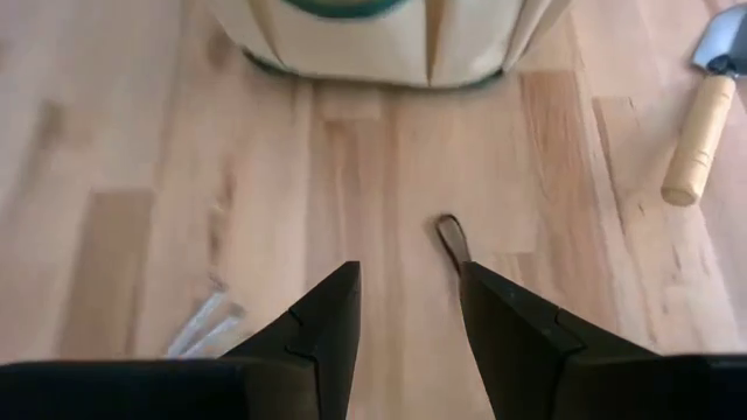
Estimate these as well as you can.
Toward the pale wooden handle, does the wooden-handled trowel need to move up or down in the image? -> Down.
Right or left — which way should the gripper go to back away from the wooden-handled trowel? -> Left.
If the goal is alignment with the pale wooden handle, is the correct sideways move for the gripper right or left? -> Right.
